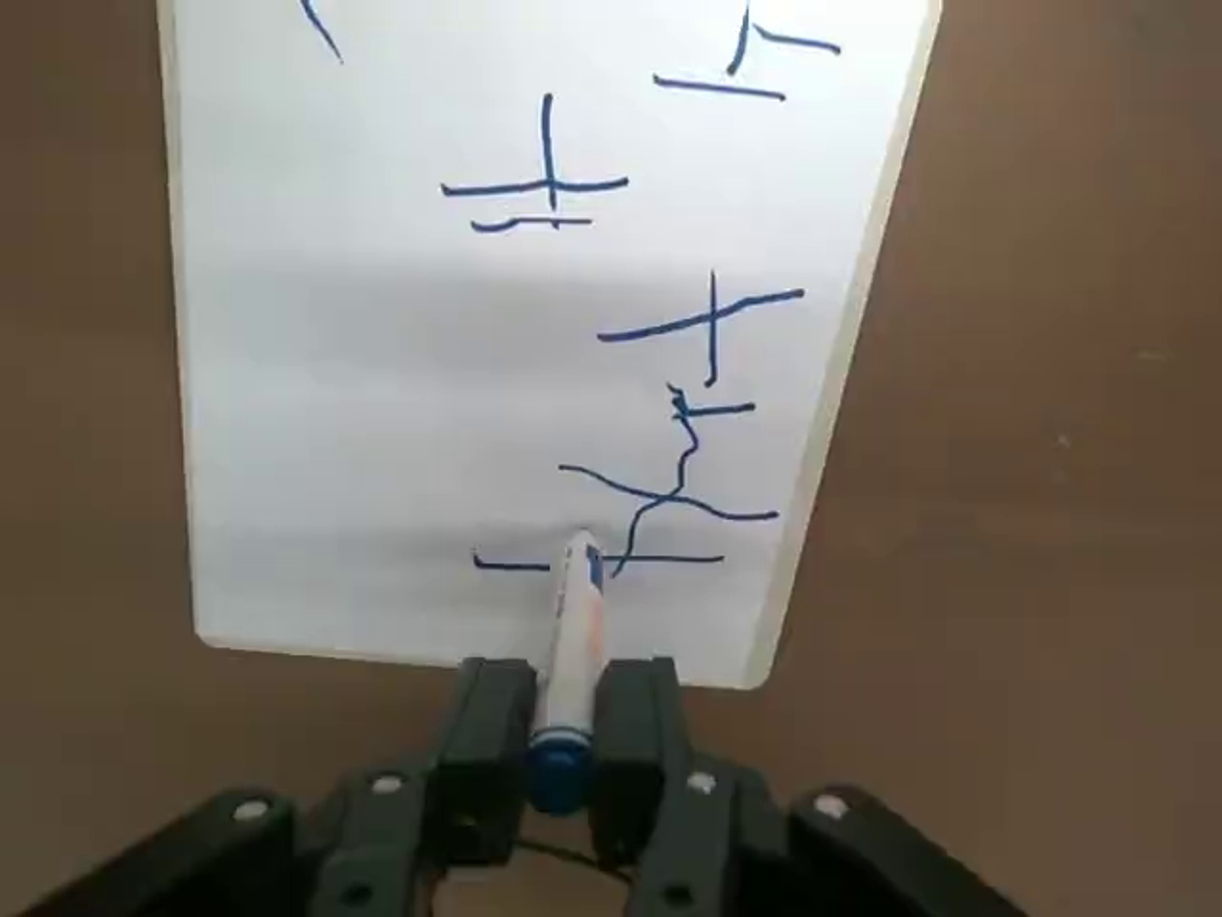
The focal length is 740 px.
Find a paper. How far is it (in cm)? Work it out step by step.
Position in the image: (524, 262)
Edges: (180, 342), (850, 342)
Span in pixels = 850 - 180 = 670 px
Real span ≈ 22.1 cm
Depth = focal length * real span / span in pixels = 740 * 22.1 / 670 = 24.4 cm
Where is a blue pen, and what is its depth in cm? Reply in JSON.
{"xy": [558, 759], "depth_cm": 12.1}
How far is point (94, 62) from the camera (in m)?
0.208
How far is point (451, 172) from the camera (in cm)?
22.4
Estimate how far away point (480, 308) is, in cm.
23.9
